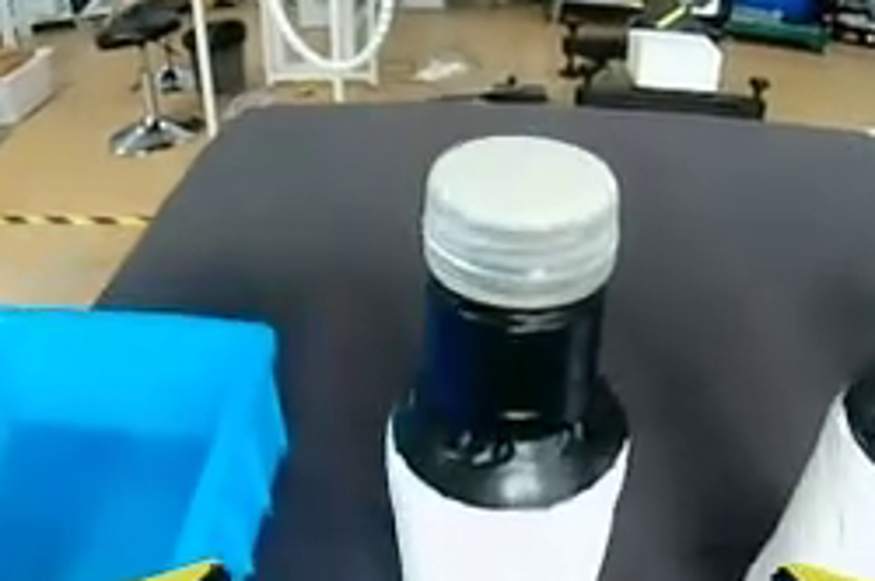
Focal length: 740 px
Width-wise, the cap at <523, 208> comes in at 3.7cm.
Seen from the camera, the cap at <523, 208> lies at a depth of 13.8cm.
